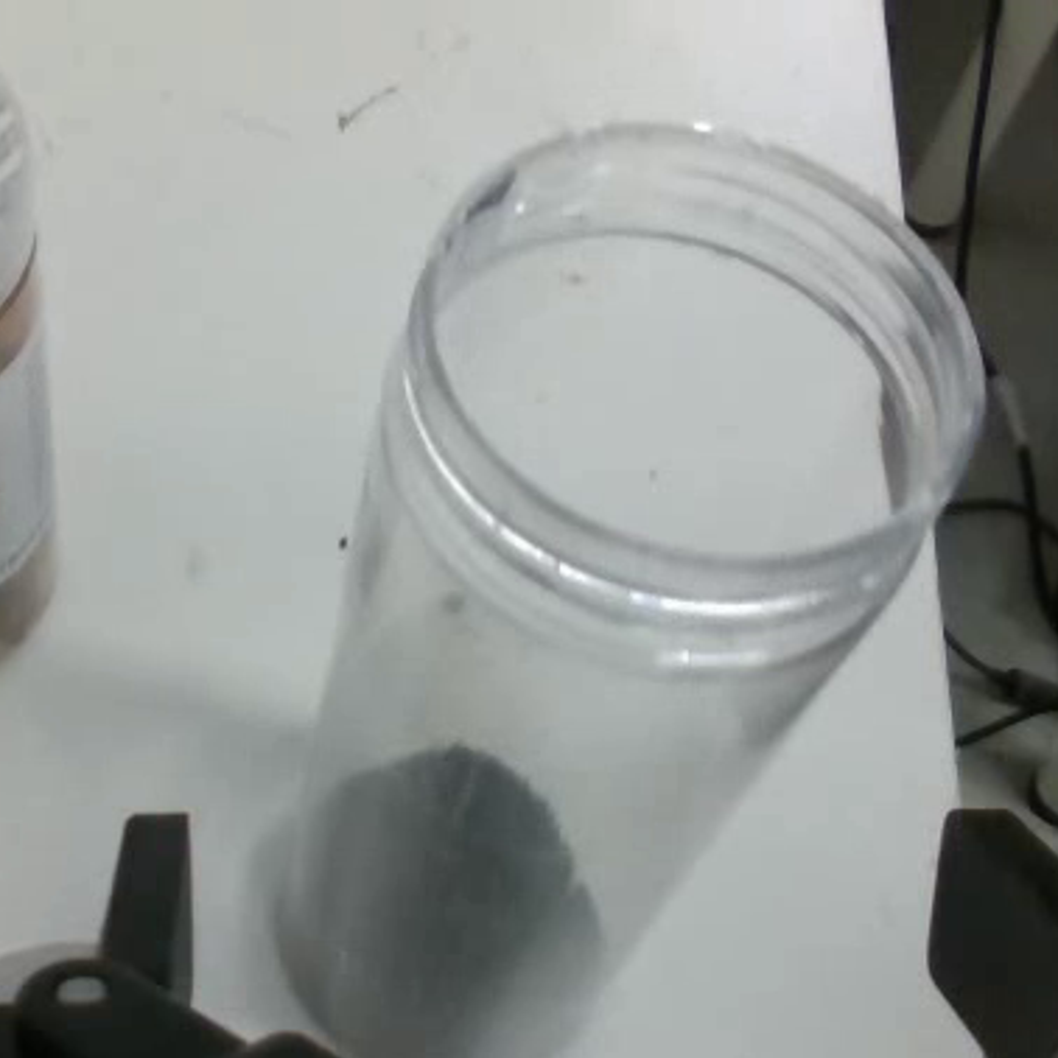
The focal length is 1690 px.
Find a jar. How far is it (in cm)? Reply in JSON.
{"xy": [631, 614], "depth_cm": 18.0}
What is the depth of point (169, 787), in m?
0.346
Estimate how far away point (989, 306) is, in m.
1.164
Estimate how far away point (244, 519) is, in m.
0.380
